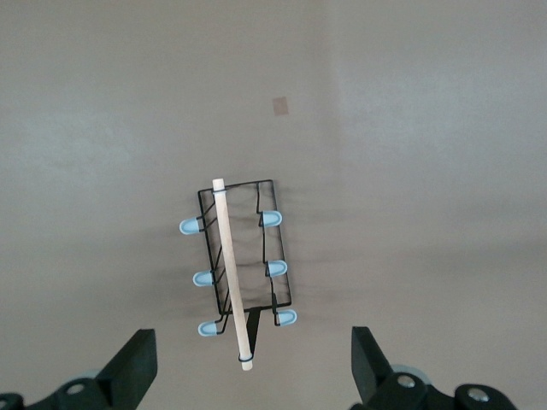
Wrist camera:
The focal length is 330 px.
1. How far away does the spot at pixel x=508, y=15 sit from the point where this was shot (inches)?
The spot at pixel x=508, y=15 sits about 21.3 inches away.
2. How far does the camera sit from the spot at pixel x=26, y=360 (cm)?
Roughly 61.2 centimetres.
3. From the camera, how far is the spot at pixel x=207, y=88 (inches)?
The spot at pixel x=207, y=88 sits about 21.9 inches away.
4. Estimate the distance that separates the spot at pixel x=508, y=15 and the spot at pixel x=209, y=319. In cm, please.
Approximately 72.7 centimetres.
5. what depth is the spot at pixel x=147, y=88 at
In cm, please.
I'd say 55.7 centimetres.
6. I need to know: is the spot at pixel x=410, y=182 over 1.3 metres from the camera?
no
